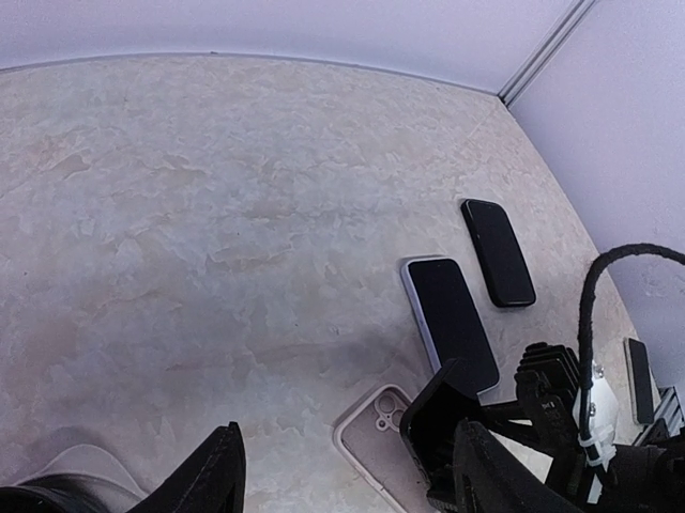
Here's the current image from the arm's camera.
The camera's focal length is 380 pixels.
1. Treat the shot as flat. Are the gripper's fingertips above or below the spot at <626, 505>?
above
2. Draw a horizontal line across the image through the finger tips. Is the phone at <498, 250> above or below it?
above
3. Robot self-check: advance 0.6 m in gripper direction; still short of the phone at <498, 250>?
no
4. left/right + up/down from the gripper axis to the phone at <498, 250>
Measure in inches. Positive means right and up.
(+7.7, -4.1)
